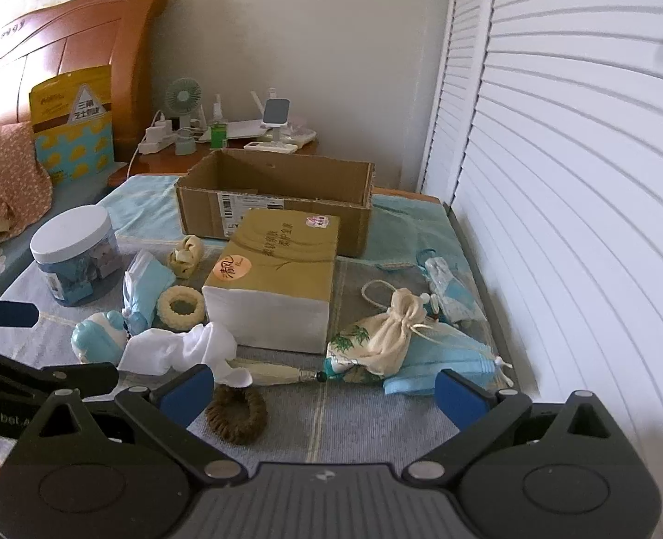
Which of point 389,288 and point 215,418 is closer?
point 215,418

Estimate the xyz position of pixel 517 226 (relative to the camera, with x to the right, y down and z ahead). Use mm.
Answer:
(193, -47, 320)

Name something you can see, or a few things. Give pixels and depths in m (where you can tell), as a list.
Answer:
- blue cloth [449,359]: 0.231 m
- yellow tissue pack [277,278]: 0.253 m
- brown scrunchie [238,412]: 0.214 m
- cream drawstring pouch [395,331]: 0.234 m
- open cardboard box [273,199]: 0.356 m
- nightstand [191,160]

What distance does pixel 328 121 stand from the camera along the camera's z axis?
100.2 cm

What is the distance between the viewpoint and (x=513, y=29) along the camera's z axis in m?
0.308

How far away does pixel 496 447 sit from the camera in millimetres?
62

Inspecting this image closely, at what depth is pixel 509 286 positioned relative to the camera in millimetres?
322

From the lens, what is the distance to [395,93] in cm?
93.3

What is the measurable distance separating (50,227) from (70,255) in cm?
7.1

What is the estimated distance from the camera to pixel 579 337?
0.194 m

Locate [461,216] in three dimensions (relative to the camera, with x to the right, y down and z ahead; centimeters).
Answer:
(20.2, -8.4, 50.6)

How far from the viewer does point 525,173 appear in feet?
1.005

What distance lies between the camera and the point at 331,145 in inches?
41.26

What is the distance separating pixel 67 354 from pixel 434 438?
0.316 meters

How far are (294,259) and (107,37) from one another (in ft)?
3.533

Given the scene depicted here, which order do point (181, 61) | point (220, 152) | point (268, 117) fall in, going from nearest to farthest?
1. point (220, 152)
2. point (268, 117)
3. point (181, 61)

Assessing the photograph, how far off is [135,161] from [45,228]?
611 mm

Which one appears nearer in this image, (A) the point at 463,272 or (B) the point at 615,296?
(B) the point at 615,296
